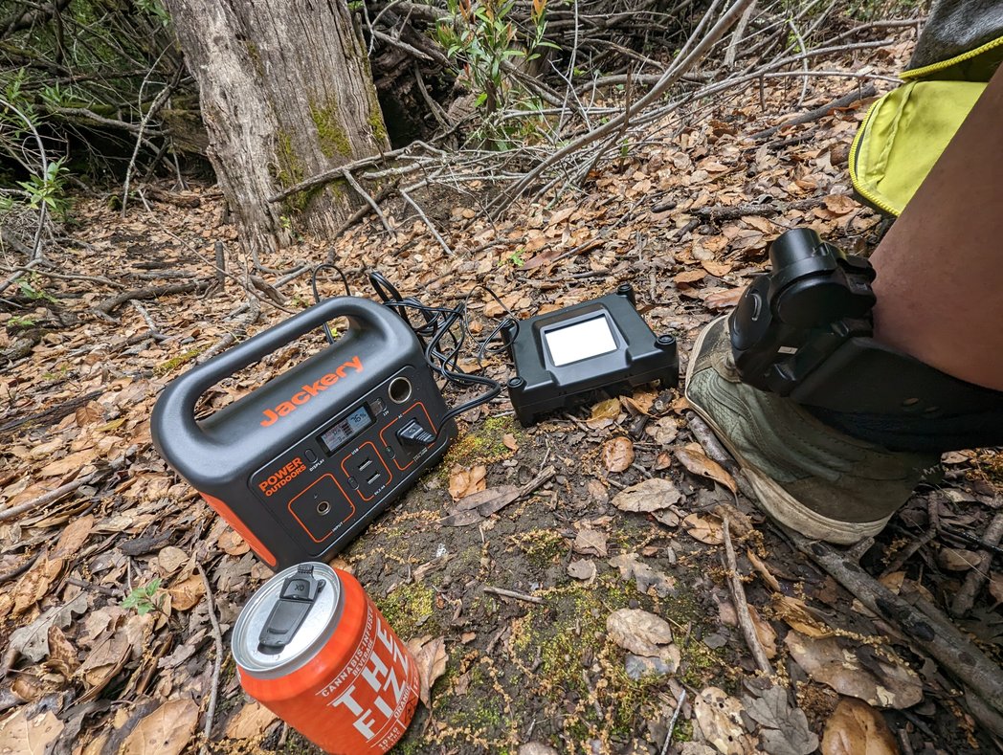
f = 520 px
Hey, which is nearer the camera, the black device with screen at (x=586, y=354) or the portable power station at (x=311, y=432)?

It's the portable power station.

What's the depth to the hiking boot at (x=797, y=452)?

Looks like 37.0 cm.

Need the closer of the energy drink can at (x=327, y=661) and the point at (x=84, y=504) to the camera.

The energy drink can at (x=327, y=661), it seems.

